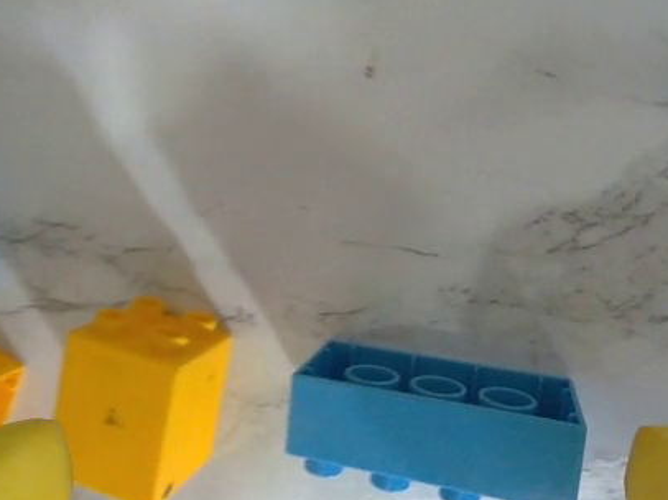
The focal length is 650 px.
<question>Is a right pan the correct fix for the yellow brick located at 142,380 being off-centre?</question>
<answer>No.</answer>
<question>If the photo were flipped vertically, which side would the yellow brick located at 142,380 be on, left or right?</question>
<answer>Left.</answer>
